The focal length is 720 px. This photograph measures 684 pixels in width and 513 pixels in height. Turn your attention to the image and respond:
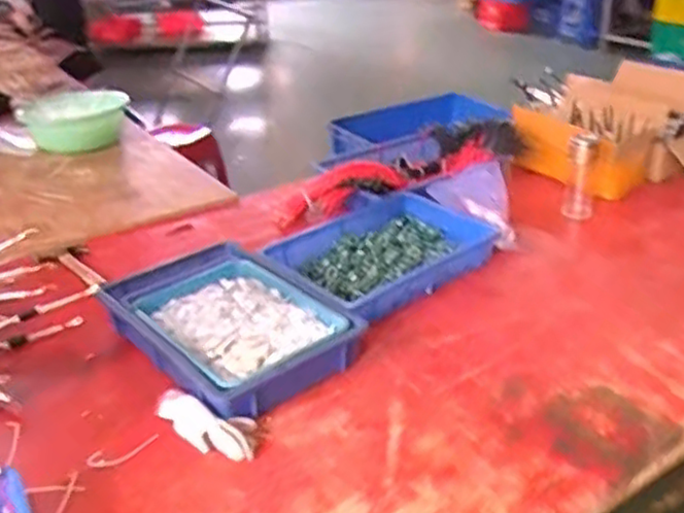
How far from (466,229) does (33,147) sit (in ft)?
4.61

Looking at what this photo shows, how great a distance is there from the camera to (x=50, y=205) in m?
1.90

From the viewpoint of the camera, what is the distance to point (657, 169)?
1.85 m

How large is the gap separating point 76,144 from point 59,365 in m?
1.21

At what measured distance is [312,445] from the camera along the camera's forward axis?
1.06 metres

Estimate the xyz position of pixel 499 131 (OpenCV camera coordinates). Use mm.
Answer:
(413, -329, 1883)

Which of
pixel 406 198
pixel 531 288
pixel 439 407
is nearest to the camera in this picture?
pixel 439 407

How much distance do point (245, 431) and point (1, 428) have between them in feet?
1.26

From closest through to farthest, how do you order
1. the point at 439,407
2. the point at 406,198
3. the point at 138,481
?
the point at 138,481 < the point at 439,407 < the point at 406,198

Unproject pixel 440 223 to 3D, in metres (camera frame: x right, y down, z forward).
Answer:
(0.217, -0.074, 1.585)

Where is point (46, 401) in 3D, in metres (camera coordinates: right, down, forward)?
(-0.491, 0.242, 1.239)

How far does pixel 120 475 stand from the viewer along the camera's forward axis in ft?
3.42

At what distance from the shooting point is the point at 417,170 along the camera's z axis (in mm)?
1760

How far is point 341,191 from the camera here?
1.67 meters

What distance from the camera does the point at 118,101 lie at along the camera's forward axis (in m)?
2.29

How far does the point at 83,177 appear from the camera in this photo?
6.707ft

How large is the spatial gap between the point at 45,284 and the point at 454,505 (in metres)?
0.87

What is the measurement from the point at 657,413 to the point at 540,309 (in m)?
0.32

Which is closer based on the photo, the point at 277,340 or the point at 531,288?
the point at 277,340

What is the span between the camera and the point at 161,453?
1072 mm

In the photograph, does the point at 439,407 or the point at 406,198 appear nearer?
the point at 439,407

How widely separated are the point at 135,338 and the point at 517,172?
108.0 centimetres

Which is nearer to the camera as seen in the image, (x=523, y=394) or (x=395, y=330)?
(x=523, y=394)
